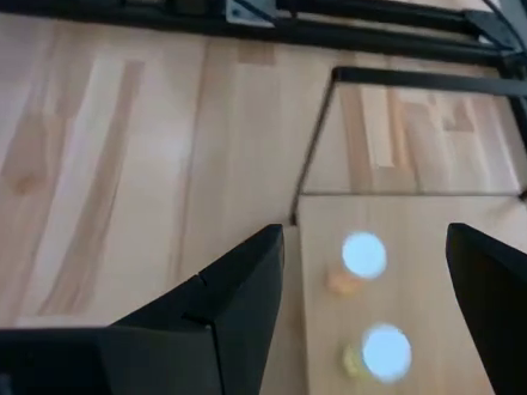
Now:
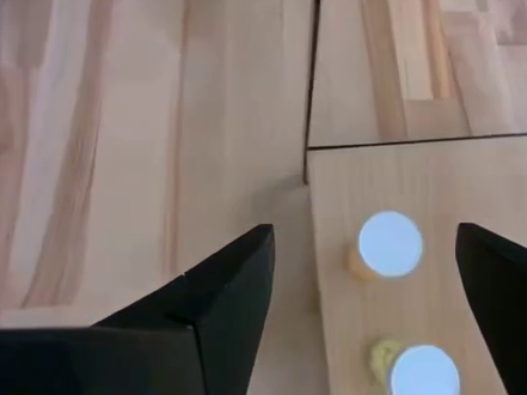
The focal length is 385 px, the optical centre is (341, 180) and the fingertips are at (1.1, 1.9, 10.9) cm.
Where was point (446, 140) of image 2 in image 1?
[404, 195]
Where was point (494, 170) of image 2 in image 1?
[439, 218]
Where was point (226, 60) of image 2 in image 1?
[232, 122]
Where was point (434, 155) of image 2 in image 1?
[395, 205]
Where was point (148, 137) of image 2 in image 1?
[163, 177]
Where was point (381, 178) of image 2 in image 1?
[355, 220]
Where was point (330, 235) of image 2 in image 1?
[314, 259]
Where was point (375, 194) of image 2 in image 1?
[350, 231]
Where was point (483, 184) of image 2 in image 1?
[431, 228]
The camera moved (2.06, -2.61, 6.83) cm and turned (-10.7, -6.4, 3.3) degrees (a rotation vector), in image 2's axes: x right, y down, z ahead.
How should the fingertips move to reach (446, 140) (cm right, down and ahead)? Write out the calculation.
In image 1: (404, 195)
Lens distortion: small
Corrected for the turn = (404, 195) rotated by (10.7, 6.4, -3.3) degrees = (449, 117)
Shift in y = 117 - 140 = -23 px
Pixels from centre = 117 - 180 = -63 px
Depth = (focal length * move down - pixels from centre * move ahead) / shift = (385 * (-2.61) - (-63) * 6.83) / (-23) = (-1004.85 - (-430.29)) / (-23) = -574.56 / (-23) = 25.0 cm
Right of the camera = (x - centre x) * depth / focal length = (446 - 341) * 25.0 / 385 = 6.8 cm
Down from the camera = (y - centre y) * depth / focal length = (140 - 180) * 25.0 / 385 = -2.6 cm
Offset = (right, down, depth) - fingertips = (6.8, -2.6, 25.0) - (1.1, 1.9, 10.9) = (5.7, -4.5, 14.1) cm
Is that point where the fingertips would close? no
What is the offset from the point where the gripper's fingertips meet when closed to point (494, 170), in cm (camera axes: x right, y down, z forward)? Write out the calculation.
In image 1: (439, 218)
Lens distortion: small
Corrected for the turn = (439, 218) rotated by (10.7, 6.4, -3.3) degrees = (486, 139)
Shift in y = 139 - 170 = -31 px
Pixels from centre = 139 - 180 = -41 px
Depth = (focal length * move down - pixels from centre * move ahead) / shift = (385 * (-2.61) - (-41) * 6.83) / (-31) = (-1004.85 - (-280.03)) / (-31) = -724.82 / (-31) = 23.4 cm
Right of the camera = (x - centre x) * depth / focal length = (494 - 341) * 23.4 / 385 = 9.3 cm
Down from the camera = (y - centre y) * depth / focal length = (170 - 180) * 23.4 / 385 = -0.6 cm
Offset = (right, down, depth) - fingertips = (9.3, -0.6, 23.4) - (1.1, 1.9, 10.9) = (8.2, -2.5, 12.5) cm
Is that point where the fingertips would close? no
